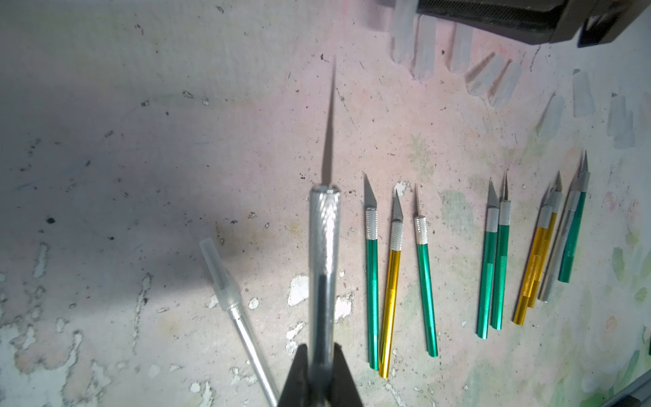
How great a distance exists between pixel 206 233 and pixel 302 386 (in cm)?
9.4

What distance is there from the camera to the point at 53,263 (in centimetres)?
11.0

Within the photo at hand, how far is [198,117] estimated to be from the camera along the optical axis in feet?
0.41

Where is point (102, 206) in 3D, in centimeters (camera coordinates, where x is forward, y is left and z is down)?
(11.5, 10.9, -0.5)

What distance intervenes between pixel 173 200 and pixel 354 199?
0.11 metres

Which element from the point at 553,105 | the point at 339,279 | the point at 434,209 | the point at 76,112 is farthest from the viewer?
the point at 553,105

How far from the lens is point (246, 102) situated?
0.432 feet

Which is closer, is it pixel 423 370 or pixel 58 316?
pixel 58 316

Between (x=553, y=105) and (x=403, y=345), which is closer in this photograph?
(x=403, y=345)

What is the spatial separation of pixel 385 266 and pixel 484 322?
11.8 cm

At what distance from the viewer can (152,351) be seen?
0.13 metres

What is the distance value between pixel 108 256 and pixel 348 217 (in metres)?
0.14

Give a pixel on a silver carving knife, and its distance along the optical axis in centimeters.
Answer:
(323, 239), 7.7 centimeters

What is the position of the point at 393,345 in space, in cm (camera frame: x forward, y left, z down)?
(18.3, -6.0, 9.7)

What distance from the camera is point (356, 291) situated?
16.7 cm

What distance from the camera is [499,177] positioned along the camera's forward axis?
0.20 meters

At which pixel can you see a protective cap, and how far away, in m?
(218,275), 0.135 m

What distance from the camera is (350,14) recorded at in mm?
147

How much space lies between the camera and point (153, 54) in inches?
4.56
